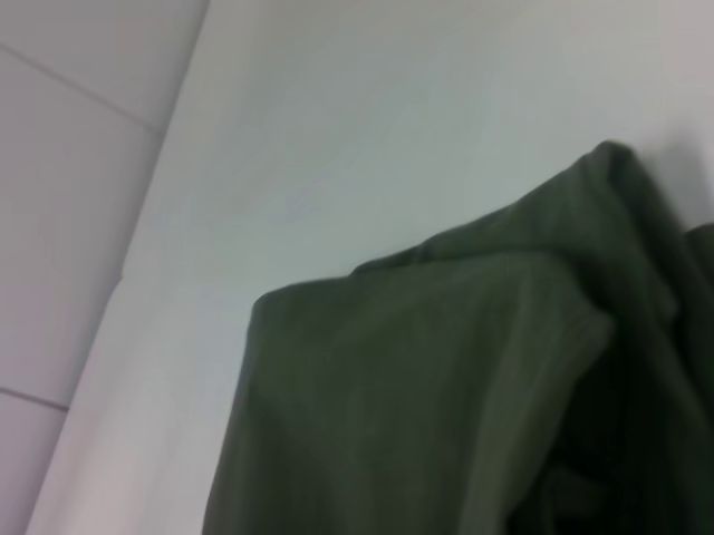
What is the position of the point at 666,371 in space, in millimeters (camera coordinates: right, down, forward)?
(88, 30, 198)

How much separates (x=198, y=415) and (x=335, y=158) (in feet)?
0.69

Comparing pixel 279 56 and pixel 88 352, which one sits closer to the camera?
pixel 279 56

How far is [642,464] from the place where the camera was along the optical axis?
0.20 m

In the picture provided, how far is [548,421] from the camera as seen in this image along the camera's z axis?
0.19m

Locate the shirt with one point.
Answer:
[446,378]

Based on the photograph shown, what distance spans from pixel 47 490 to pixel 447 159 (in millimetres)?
583

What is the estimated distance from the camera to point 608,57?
298 mm

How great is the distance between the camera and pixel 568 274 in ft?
0.71

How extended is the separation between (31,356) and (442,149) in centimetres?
59.9

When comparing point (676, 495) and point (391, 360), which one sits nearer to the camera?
point (676, 495)

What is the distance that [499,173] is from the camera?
324 millimetres

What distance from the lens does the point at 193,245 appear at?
64.7cm

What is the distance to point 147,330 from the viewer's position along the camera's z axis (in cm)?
65.6

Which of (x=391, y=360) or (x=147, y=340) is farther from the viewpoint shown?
(x=147, y=340)

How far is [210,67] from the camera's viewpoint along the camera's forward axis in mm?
861

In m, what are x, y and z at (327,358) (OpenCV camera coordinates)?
(-0.015, 0.038, 0.288)

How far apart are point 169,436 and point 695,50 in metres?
0.43
